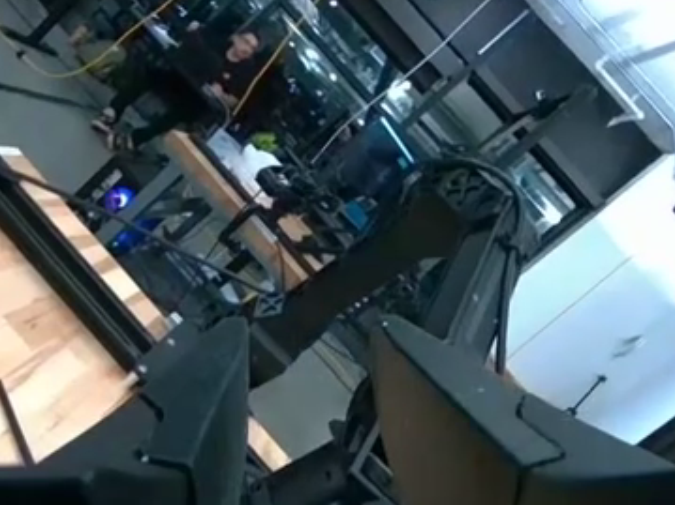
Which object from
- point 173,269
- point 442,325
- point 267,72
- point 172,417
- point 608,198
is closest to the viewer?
point 172,417

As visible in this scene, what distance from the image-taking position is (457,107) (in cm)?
433.1

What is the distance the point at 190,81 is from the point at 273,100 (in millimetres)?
599

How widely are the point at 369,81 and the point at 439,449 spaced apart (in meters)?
4.351

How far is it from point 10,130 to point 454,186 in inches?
122.75

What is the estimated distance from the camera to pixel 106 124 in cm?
439.4

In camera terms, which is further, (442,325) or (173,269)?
(173,269)

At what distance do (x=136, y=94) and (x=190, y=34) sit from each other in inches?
25.18

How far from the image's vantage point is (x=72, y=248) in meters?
0.702

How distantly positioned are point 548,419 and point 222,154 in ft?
7.173

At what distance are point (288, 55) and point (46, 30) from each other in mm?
2032

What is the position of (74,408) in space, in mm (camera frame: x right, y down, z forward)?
(-240, 143, 531)

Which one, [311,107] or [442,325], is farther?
[311,107]

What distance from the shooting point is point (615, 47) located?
419.8cm

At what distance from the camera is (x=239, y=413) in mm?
85

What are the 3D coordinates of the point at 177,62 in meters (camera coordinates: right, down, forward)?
(-1.129, -1.336, 4.151)

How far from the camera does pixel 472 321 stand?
426 mm

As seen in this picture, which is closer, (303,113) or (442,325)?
(442,325)

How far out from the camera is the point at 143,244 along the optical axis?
8.946 ft

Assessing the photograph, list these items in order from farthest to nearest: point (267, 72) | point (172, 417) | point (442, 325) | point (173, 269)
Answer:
1. point (267, 72)
2. point (173, 269)
3. point (442, 325)
4. point (172, 417)

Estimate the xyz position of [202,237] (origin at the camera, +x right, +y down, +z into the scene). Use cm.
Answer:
(-71.5, -7.9, 313.0)

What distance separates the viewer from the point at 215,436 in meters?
0.068

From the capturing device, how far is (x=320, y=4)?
13.901ft
